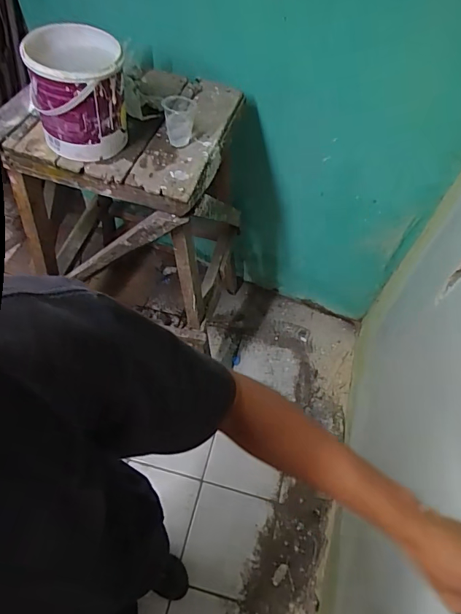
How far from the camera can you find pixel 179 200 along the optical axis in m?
0.891

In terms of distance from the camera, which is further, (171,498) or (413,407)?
(171,498)

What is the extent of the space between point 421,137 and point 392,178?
134 mm

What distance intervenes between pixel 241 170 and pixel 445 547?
4.007 feet

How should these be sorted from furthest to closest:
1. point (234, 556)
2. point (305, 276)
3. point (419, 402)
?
point (305, 276) > point (234, 556) > point (419, 402)

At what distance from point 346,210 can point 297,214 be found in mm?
196

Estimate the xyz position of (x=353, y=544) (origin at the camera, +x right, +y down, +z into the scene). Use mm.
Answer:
(342, 660, 1167)

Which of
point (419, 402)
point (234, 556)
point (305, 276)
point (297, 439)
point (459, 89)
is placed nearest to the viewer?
point (297, 439)

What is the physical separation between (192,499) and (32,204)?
3.554ft

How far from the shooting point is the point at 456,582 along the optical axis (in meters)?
0.398

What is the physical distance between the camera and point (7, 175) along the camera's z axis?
1005 mm

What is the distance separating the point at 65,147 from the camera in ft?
2.883

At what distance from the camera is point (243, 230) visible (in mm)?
1646

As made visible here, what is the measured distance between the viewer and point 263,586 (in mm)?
1342

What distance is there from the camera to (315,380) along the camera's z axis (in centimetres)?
169.1

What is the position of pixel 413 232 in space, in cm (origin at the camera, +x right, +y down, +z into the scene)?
(58.4, -23.8, 133.6)

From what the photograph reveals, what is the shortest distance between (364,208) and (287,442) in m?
1.109

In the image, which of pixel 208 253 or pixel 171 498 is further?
pixel 208 253

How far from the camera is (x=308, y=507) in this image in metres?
1.451

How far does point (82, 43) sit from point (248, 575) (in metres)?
1.523

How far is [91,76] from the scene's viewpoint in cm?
77.3

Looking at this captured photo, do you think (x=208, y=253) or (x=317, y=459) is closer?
(x=317, y=459)

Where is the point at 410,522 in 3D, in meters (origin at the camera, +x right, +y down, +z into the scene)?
(0.185, 0.222, 0.433)
